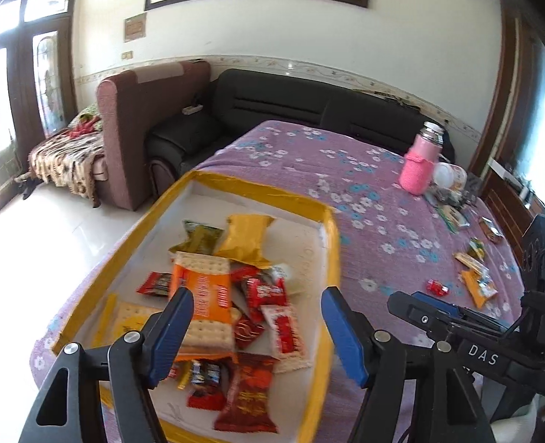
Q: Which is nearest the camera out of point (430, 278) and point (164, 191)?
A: point (430, 278)
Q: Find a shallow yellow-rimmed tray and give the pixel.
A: (333, 239)
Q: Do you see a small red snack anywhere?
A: yes
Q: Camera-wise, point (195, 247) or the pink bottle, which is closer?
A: point (195, 247)
